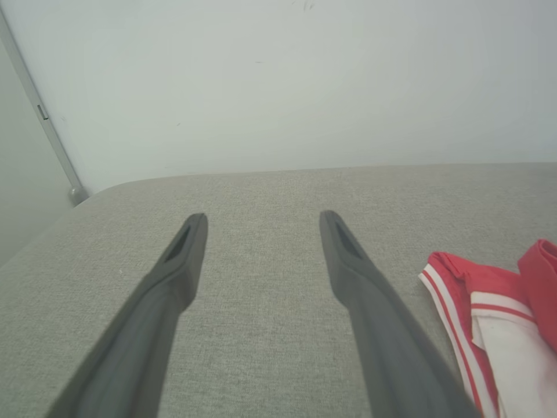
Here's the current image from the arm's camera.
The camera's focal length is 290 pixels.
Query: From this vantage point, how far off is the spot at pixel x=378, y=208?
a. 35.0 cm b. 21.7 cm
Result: a
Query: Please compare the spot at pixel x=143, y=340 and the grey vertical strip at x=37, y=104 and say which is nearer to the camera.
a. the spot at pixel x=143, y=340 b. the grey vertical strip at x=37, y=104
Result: a
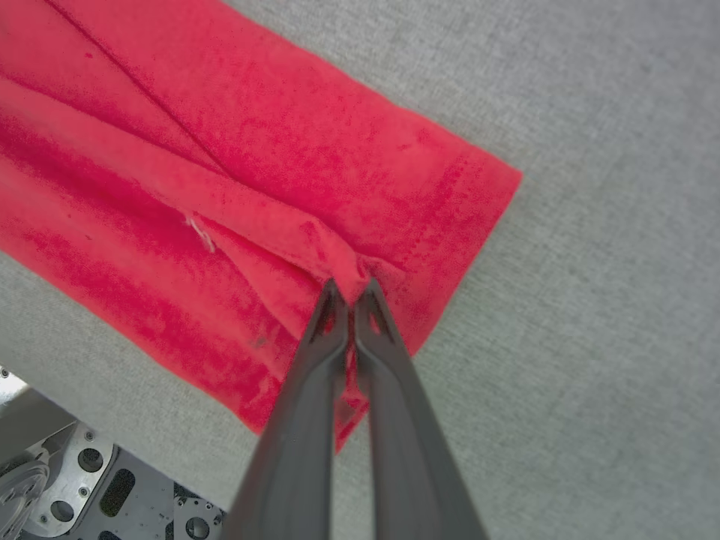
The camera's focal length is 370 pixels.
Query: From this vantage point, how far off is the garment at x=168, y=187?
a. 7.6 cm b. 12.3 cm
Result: b
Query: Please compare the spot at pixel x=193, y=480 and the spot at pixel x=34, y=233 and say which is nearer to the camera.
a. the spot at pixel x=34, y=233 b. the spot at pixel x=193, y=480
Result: a
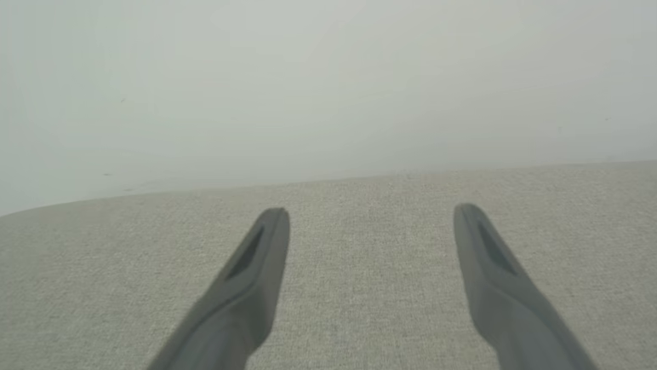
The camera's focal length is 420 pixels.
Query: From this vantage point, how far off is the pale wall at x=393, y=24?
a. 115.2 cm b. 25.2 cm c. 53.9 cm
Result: c
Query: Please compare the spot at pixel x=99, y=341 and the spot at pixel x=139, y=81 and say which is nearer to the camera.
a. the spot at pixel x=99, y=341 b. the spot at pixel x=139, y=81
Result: a
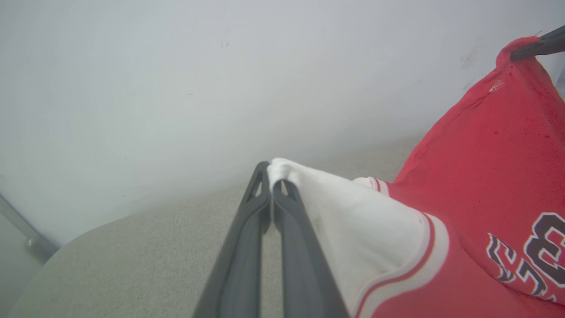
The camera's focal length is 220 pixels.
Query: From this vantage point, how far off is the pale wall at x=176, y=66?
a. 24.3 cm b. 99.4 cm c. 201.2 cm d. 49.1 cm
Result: d
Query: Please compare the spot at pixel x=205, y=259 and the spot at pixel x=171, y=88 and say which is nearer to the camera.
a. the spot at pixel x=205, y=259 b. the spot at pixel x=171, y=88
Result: a
